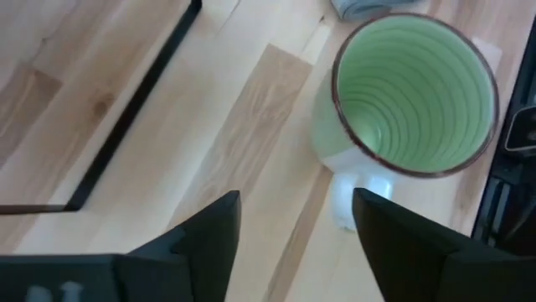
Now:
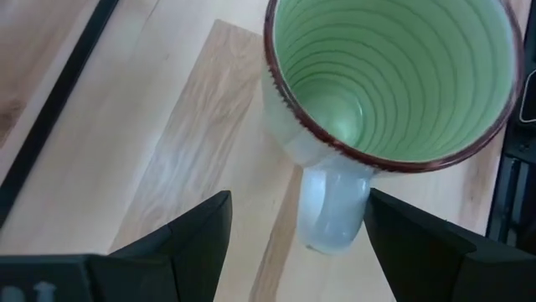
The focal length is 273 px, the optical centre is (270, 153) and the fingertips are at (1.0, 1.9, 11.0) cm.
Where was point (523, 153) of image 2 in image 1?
[506, 175]
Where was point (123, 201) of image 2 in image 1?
[184, 181]
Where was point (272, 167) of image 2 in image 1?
[303, 166]
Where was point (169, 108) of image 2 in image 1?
[226, 110]
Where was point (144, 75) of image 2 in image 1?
[207, 84]
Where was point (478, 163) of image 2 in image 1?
[468, 179]
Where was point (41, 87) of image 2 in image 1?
[129, 84]
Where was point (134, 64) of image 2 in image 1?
[201, 74]
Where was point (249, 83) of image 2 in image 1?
[290, 96]
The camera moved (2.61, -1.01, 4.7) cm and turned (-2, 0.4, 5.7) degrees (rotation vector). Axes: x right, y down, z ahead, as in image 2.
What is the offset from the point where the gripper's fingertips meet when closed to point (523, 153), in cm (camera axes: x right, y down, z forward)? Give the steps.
Match in image 1: (506, 175)
Lens distortion: small
Without the rotation = (506, 175) rotated by (2, -0.4, -5.7) degrees = (503, 142)
Shift in x = 503 − 523 = -20 px
Pixels from centre = 503 − 270 = 233 px
Depth = (focal length × move right − pixels from centre × move ahead) ÷ shift = (273 × 2.61 − 233 × 4.7) ÷ (-20) = (712.53 − 1095.1) ÷ (-20) = -382.57 ÷ (-20) = 19.1 cm
Right of the camera ≈ 17.9 cm
Down from the camera ≈ 0.0 cm
From the fingertips = (right, down, depth) − fingertips = (17.9, 0.0, 19.1) − (1.0, 1.9, 11.0) = (16.9, -1.9, 8.1) cm
Between the fingers? no
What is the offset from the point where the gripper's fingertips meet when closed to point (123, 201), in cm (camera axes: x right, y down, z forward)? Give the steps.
Match in image 1: (184, 181)
Lens distortion: small
Without the rotation = (184, 181) rotated by (2, -0.4, -5.7) degrees = (185, 180)
Shift in x = 185 − 123 = 62 px
Pixels from centre = 185 − 270 = -85 px
Depth = (focal length × move right − pixels from centre × move ahead) ÷ shift = (273 × 2.61 − (-85) × 4.7) ÷ 62 = (712.53 − (-399.5)) ÷ 62 = 1112.03 ÷ 62 = 17.9 cm
Right of the camera ≈ -9.8 cm
Down from the camera ≈ 3.2 cm
From the fingertips = (right, down, depth) − fingertips = (-9.8, 3.2, 17.9) − (1.0, 1.9, 11.0) = (-10.8, 1.3, 6.9) cm
Between the fingers? no
